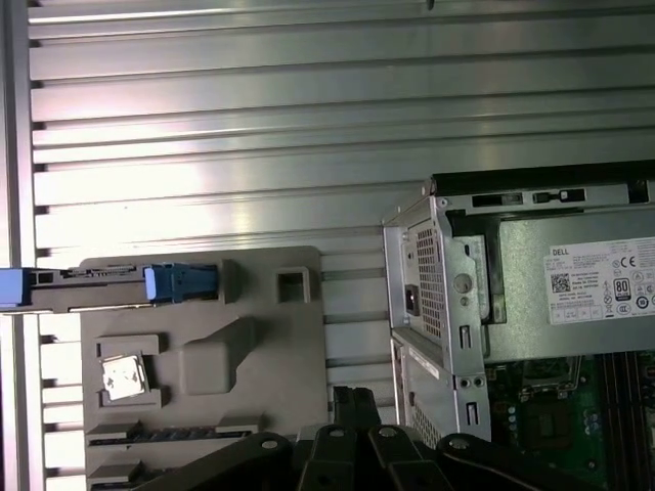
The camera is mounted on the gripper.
1. i need the depth for the spot at column 544, row 120
0.384 m
2. What distance is the spot at column 499, row 16 from the camera at?
0.388 m
3. How much more distant than the spot at column 362, row 408 is the spot at column 114, row 172?
0.233 m
4. How far does the spot at column 241, row 413 lie from the point of view of this shot?
0.359 m
